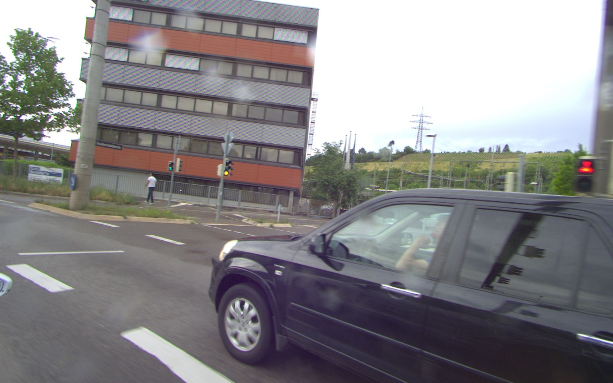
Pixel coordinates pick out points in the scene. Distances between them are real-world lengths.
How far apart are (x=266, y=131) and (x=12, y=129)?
19023mm

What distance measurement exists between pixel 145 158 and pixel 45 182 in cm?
1297

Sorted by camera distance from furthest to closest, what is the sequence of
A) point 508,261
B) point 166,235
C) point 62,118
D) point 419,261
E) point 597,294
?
point 62,118, point 166,235, point 419,261, point 597,294, point 508,261

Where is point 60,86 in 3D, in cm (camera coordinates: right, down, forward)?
(-1413, -623, 1796)

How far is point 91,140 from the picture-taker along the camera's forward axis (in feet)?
38.6

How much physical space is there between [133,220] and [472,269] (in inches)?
470

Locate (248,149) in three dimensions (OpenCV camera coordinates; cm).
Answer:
(-681, -562, 3623)

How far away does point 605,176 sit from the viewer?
17.6 feet

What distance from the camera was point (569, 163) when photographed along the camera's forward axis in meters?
26.7

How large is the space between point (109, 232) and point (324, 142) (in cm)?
2548

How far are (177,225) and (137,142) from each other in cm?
2359

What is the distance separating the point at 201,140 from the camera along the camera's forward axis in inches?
1264

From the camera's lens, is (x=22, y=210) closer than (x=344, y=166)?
Yes

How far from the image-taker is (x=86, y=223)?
388 inches

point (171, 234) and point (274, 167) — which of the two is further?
point (274, 167)

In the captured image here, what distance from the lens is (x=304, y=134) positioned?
104 feet

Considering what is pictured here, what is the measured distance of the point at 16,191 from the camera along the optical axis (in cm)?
1656

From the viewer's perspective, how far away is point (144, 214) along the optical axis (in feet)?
41.3

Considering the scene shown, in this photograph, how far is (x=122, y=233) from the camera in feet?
28.6

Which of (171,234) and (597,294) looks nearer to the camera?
(597,294)

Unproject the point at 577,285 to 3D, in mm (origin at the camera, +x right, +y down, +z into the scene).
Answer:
(2357, 722, 2751)

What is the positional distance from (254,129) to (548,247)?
3140cm

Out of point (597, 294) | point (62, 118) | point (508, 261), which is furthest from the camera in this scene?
point (62, 118)
